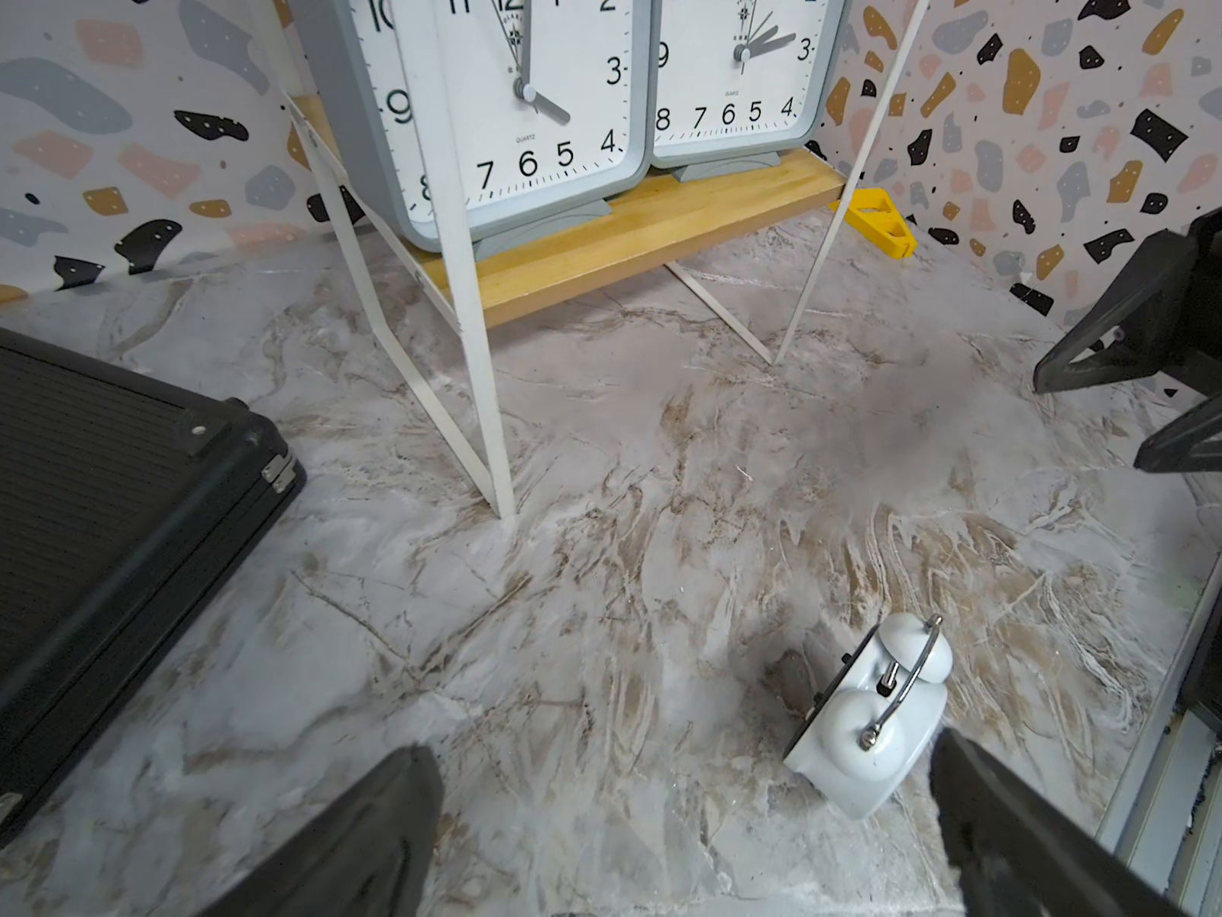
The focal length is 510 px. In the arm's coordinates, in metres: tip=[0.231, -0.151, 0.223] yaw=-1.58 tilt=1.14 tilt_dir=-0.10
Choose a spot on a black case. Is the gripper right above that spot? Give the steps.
Black case: at (127, 482)
Where the gripper would land: (606, 854)
Error right in the picture ≈ -0.255 m
Error up in the picture ≈ 0.139 m
Picture right, in the arm's axes = (cos(yaw), sin(yaw)) = (cos(-1.58), sin(-1.58)) = (-0.009, -1.000)
Picture up, in the arm's axes = (-sin(yaw), cos(yaw)) = (1.000, -0.009)
Move = error right × picture right + error up × picture up = -0.255 × (-0.009, -1.000) + 0.139 × (1.000, -0.009) = (0.141, 0.254) m
Goal = tip + move = (0.231, -0.151) + (0.141, 0.254) = (0.372, 0.103) m
Distance to move = √(0.141² + 0.254²) = 0.291 m
Lined up (within 0.02 m)? 0.291 ≥ 0.02, so no
